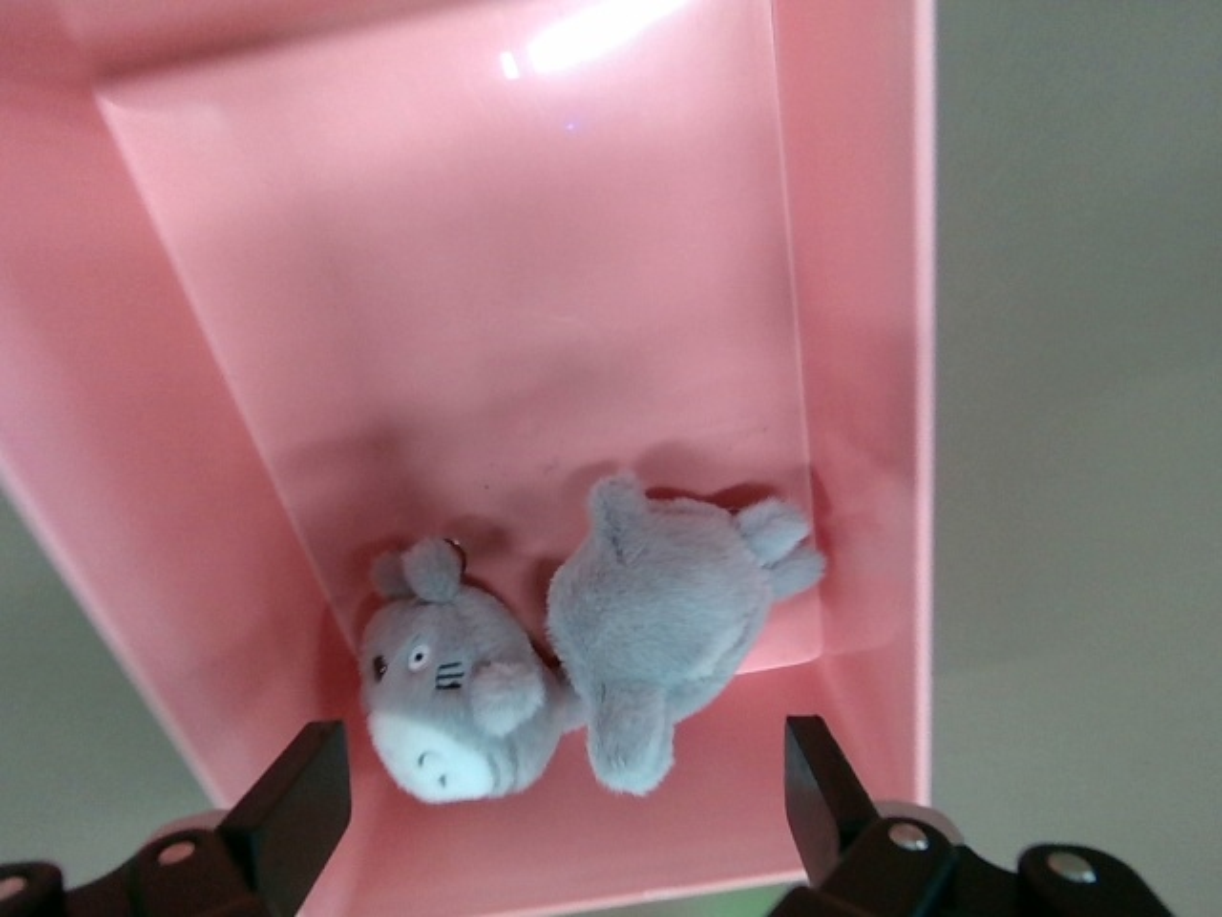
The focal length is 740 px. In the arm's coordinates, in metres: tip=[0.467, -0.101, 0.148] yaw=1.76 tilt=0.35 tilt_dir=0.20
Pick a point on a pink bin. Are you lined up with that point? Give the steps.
Pink bin: pixel (367, 272)
Going straight down, the gripper lands at: (582, 438)
Gap right in the image ≈ -0.076 m
Gap up in the image ≈ 0.070 m
Image right, in the arm's axes = (cos(yaw), sin(yaw)) = (cos(1.76), sin(1.76)) = (-0.188, 0.982)
Image up, in the arm's axes = (-sin(yaw), cos(yaw)) = (-0.982, -0.188)
Move = gap right · image right + gap up · image up = -0.076 · (-0.188, 0.982) + 0.070 · (-0.982, -0.188) = (-0.054, -0.088) m
Target = tip + move = (0.467, -0.101) + (-0.054, -0.088) = (0.413, -0.189) m
Length of the move = √((-0.054)² + (-0.088)²) = 0.103 m
Lined up (within 0.02 m)? 0.103 ≥ 0.02, so no
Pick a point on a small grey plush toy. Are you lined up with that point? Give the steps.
Small grey plush toy: pixel (659, 602)
Going straight down, the gripper lands at: (582, 438)
Gap right in the image ≈ 0.028 m
Gap up in the image ≈ -0.043 m
Image right, in the arm's axes = (cos(yaw), sin(yaw)) = (cos(1.76), sin(1.76)) = (-0.188, 0.982)
Image up, in the arm's axes = (-sin(yaw), cos(yaw)) = (-0.982, -0.188)
Move = gap right · image right + gap up · image up = 0.028 · (-0.188, 0.982) + (-0.043) · (-0.982, -0.188) = (0.037, 0.036) m
Target = tip + move = (0.467, -0.101) + (0.037, 0.036) = (0.504, -0.065) m
Length of the move = √(0.037² + 0.036²) = 0.052 m
Lined up (within 0.02 m)? 0.052 ≥ 0.02, so no
